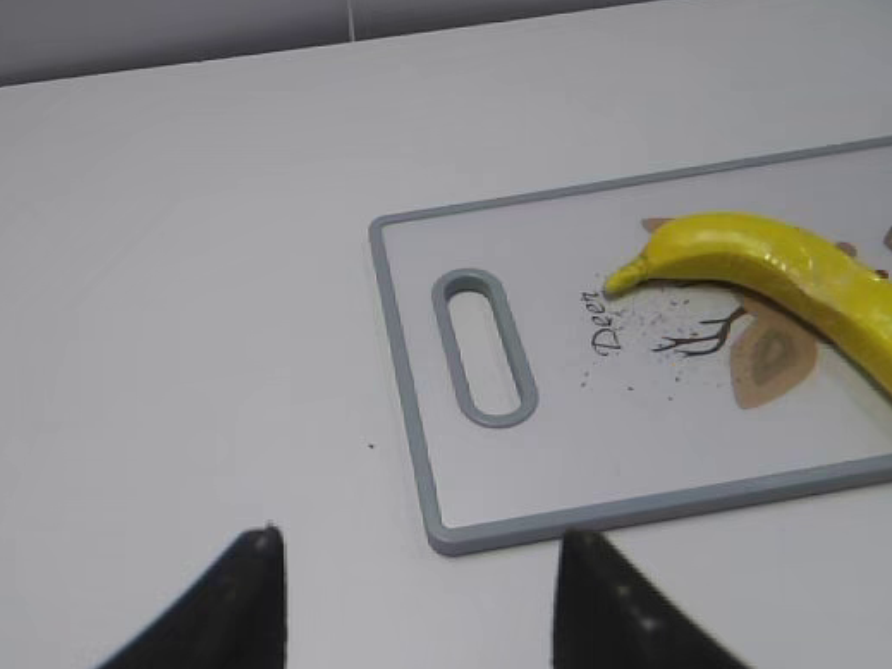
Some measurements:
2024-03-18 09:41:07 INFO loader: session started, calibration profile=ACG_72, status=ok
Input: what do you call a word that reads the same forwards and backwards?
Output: a palindrome
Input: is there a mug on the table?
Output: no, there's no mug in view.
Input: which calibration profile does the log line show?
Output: the calibration profile is ACG_72.
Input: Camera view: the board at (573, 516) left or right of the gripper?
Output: Right, as far as I can tell.
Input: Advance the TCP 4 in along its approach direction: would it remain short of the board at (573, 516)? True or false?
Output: true
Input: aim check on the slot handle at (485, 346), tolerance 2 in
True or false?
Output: false
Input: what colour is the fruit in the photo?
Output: bright yellow
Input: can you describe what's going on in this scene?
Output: a banana is lying on a pale cutting board with a grey rim and a printed deer design. the board sits on a plain white surface and runs off the right side of the view. two dark gripper fingers show at the bottom edge.
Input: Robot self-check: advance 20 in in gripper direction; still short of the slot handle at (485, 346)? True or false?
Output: false
